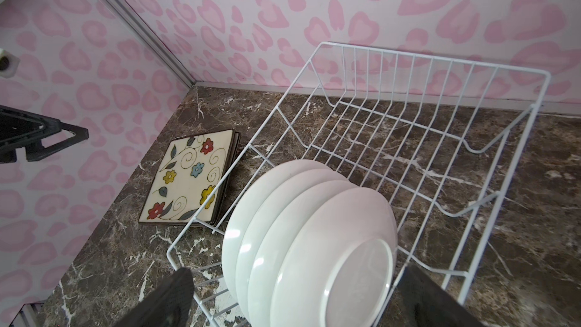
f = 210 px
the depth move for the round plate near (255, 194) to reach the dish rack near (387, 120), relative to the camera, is farther
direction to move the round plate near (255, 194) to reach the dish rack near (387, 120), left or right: right
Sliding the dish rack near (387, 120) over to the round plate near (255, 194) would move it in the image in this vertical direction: down.
